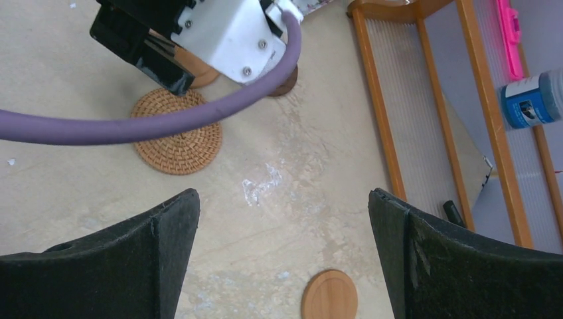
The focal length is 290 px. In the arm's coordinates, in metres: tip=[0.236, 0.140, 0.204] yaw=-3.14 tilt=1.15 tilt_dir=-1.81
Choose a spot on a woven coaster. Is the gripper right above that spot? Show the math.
Woven coaster: at (178, 154)
Going straight down, the gripper lands at: (200, 208)
Offset right in the picture ≈ -0.029 m
Offset up in the picture ≈ 0.058 m
Picture right, in the arm's axes = (cos(yaw), sin(yaw)) = (cos(-3.14), sin(-3.14)) = (-1.000, -0.002)
Picture up, in the arm's axes = (-sin(yaw), cos(yaw)) = (0.002, -1.000)
Move = offset right · picture right + offset up · picture up = -0.029 · (-1.000, -0.002) + 0.058 · (0.002, -1.000) = (0.029, -0.058) m
Goal = tip + move = (0.236, 0.140) + (0.029, -0.058) = (0.265, 0.082) m
Length of the move = √(0.029² + (-0.058)²) = 0.065 m
Lined up (within 0.02 m)? 0.065 ≥ 0.02, so no
